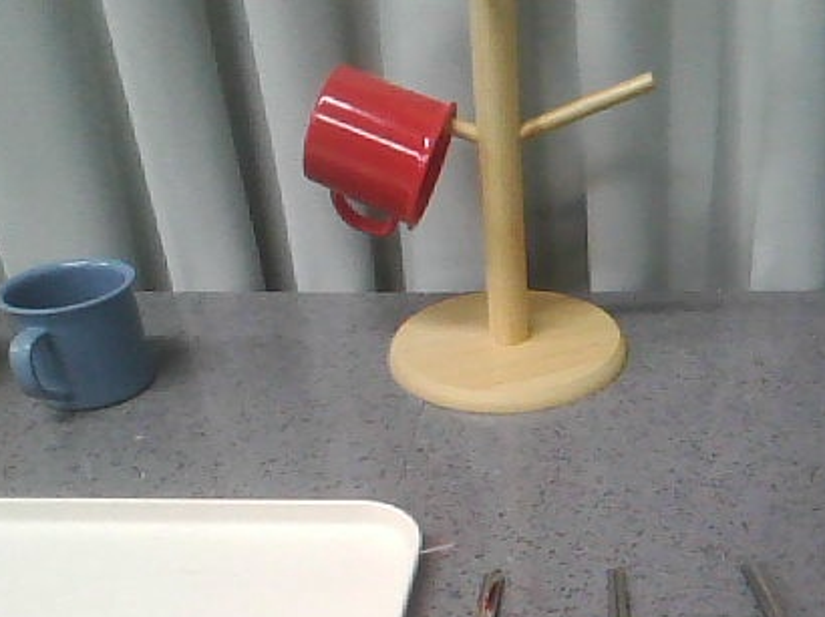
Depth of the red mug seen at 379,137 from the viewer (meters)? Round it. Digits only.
0.55

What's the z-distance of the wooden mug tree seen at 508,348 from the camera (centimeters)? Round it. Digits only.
62

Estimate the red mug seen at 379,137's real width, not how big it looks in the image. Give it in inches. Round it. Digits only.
3

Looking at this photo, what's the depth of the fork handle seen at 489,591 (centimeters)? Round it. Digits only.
44

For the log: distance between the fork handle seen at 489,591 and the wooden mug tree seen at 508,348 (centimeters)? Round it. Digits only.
22

